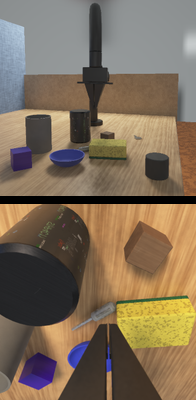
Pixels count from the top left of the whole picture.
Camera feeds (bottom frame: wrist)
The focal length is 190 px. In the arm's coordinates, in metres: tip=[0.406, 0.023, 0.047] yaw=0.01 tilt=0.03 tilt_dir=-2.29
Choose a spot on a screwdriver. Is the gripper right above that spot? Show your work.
Screwdriver: pixel (99, 314)
Going straight down, the gripper lands at: (108, 255)
Offset right in the picture ≈ -0.015 m
Offset up in the picture ≈ -0.085 m
Picture right, in the arm's axes = (cos(yaw), sin(yaw)) = (cos(0.01), sin(0.01)) = (1.000, 0.010)
Picture up, in the arm's axes = (-sin(yaw), cos(yaw)) = (-0.010, 1.000)
Move = offset right × picture right + offset up × picture up = -0.015 × (1.000, 0.010) + (-0.085) × (-0.010, 1.000) = (-0.014, -0.085) m
Goal = tip + move = (0.406, 0.023) + (-0.014, -0.085) = (0.392, -0.062) m
Length of the move = √((-0.014)² + (-0.085)²) = 0.086 m
Lined up (within 0.02 m)? 0.086 ≥ 0.02, so no
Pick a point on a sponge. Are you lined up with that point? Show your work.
Sponge: pixel (156, 321)
Going straight down, the gripper lands at: (108, 255)
Offset right in the picture ≈ 0.063 m
Offset up in the picture ≈ -0.077 m
Picture right, in the arm's axes = (cos(yaw), sin(yaw)) = (cos(0.01), sin(0.01)) = (1.000, 0.010)
Picture up, in the arm's axes = (-sin(yaw), cos(yaw)) = (-0.010, 1.000)
Move = offset right × picture right + offset up × picture up = 0.063 × (1.000, 0.010) + (-0.077) × (-0.010, 1.000) = (0.064, -0.076) m
Goal = tip + move = (0.406, 0.023) + (0.064, -0.076) = (0.470, -0.053) m
Length of the move = √(0.064² + (-0.076)²) = 0.099 m
Lined up (within 0.02 m)? 0.099 ≥ 0.02, so no
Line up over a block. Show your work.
Block: pixel (147, 248)
Going straight down, the gripper lands at: (108, 255)
Offset right in the picture ≈ 0.039 m
Offset up in the picture ≈ 0.026 m
Picture right, in the arm's axes = (cos(yaw), sin(yaw)) = (cos(0.01), sin(0.01)) = (1.000, 0.010)
Picture up, in the arm's axes = (-sin(yaw), cos(yaw)) = (-0.010, 1.000)
Move = offset right × picture right + offset up × picture up = 0.039 × (1.000, 0.010) + 0.026 × (-0.010, 1.000) = (0.039, 0.026) m
Goal = tip + move = (0.406, 0.023) + (0.039, 0.026) = (0.445, 0.049) m
Length of the move = √(0.039² + 0.026²) = 0.047 m
Lined up to begin with (within 0.02 m)? 0.047 ≥ 0.02, so no
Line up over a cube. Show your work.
Cube: pixel (38, 371)
Going straight down, the gripper lands at: (108, 255)
Offset right in the picture ≈ -0.130 m
Offset up in the picture ≈ -0.207 m
Picture right, in the arm's axes = (cos(yaw), sin(yaw)) = (cos(0.01), sin(0.01)) = (1.000, 0.010)
Picture up, in the arm's axes = (-sin(yaw), cos(yaw)) = (-0.010, 1.000)
Move = offset right × picture right + offset up × picture up = -0.130 × (1.000, 0.010) + (-0.207) × (-0.010, 1.000) = (-0.128, -0.208) m
Goal = tip + move = (0.406, 0.023) + (-0.128, -0.208) = (0.278, -0.185) m
Length of the move = √((-0.128)² + (-0.208)²) = 0.244 m
Lined up to begin with (within 0.02 m)? 0.244 ≥ 0.02, so no
